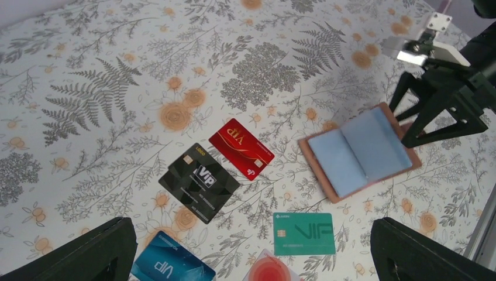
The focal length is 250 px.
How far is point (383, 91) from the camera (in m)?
0.464
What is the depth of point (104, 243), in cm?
7.6
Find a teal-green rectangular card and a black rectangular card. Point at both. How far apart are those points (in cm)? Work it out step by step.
Teal-green rectangular card: pixel (304, 233), depth ≈ 33.9 cm
Black rectangular card: pixel (199, 182), depth ≈ 33.6 cm
Gap across the image ≈ 15.7 cm
Depth gap = 33.9 − 33.6 = 0.3 cm
Straight-line distance = √(gap across the image² + depth gap²) = √(15.7² + 0.3²) = 15.7 cm
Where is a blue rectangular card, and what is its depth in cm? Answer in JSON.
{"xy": [172, 264], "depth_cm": 29.5}
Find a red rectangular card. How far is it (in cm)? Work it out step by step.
Position in the image: (241, 148)
Edges: (221, 128), (263, 169)
Apparent span = √((263 − 221)² + (169 − 128)²) = 59 px
Actual span ≈ 8.6 cm
Distance = focal length × actual span / apparent span = 250 × 8.6 / 59 = 36.4 cm
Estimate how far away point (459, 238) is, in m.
0.383
